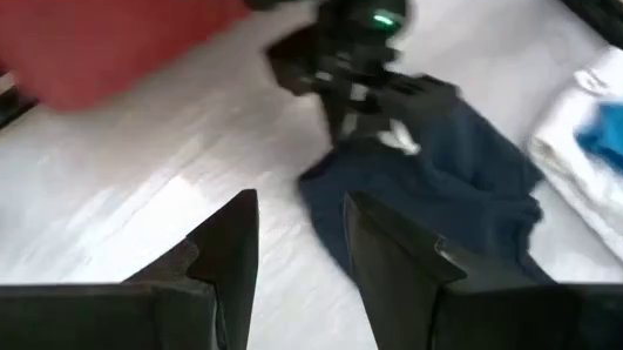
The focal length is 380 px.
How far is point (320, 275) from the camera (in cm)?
39.2
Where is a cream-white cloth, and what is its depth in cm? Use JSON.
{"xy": [600, 193], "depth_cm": 45.3}
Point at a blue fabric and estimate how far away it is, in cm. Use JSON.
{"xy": [608, 139], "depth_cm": 44.7}
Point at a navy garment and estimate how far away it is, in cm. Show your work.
Position in the image: (459, 187)
Endpoints: (299, 180), (528, 192)
Span in pixels = √((528 - 299)² + (192 - 180)²) = 229 px
Physical span ≈ 27.2 cm
Distance = focal length × physical span / span in pixels = 380 × 27.2 / 229 = 45.1 cm
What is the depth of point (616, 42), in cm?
60.6
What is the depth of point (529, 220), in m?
0.43
